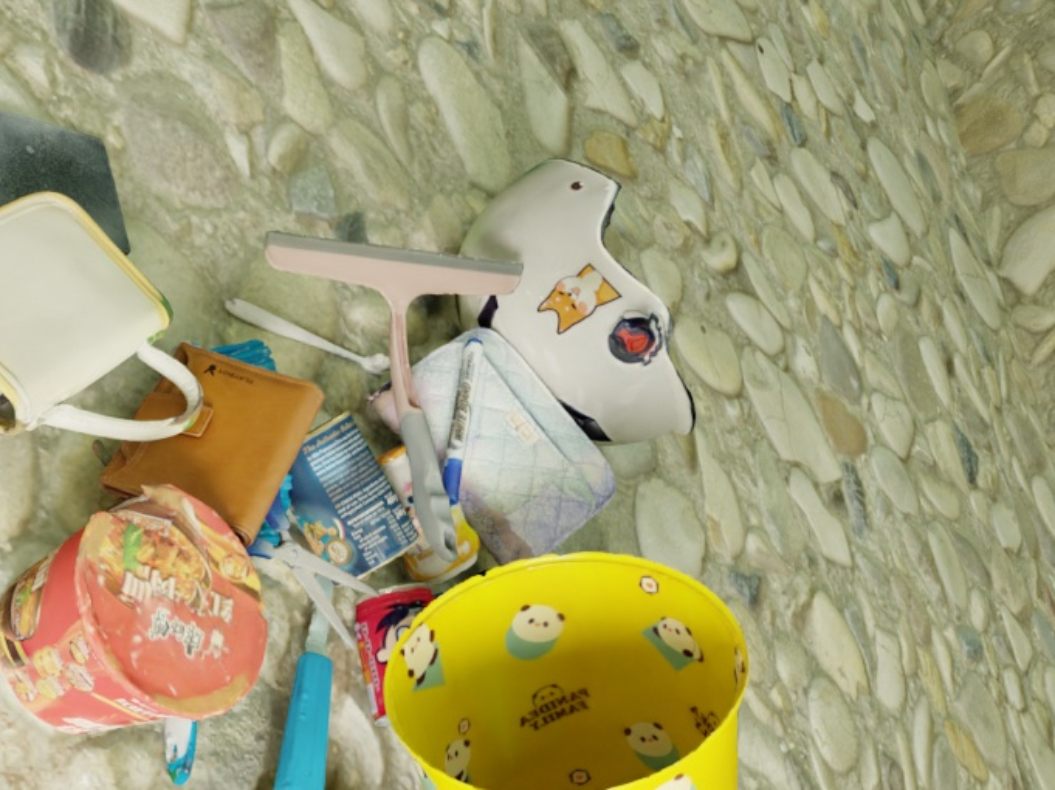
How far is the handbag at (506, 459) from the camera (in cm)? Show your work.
Opposite edges: (434, 350), (572, 535)
Physical span across the view ~ 19.1 cm
Span in the image = sqrt((572 - 434)**2 + (535 - 350)**2) = 231 px
Focal length ~ 1420 px
Distance = focal length * physical span / span in the image = 1420 * 19.1 / 231 = 117.4 cm
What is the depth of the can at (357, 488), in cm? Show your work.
Opposite edges: (310, 432), (389, 563)
Physical span across the view ~ 11.3 cm
Span in the image = sqrt((389 - 310)**2 + (563 - 432)**2) = 153 px
Distance = focal length * physical span / span in the image = 1420 * 11.3 / 153 = 104.9 cm
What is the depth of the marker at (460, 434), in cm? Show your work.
Opposite edges: (472, 339), (449, 503)
Physical span across the view ~ 13.0 cm
Span in the image = sqrt((472 - 449)**2 + (503 - 339)**2) = 166 px
Distance = focal length * physical span / span in the image = 1420 * 13.0 / 166 = 111.2 cm
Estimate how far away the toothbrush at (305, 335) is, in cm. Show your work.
Opposite edges: (224, 304), (388, 369)
Physical span across the view ~ 14.1 cm
Span in the image = sqrt((388 - 224)**2 + (369 - 304)**2) = 176 px
Distance = focal length * physical span / span in the image = 1420 * 14.1 / 176 = 113.8 cm
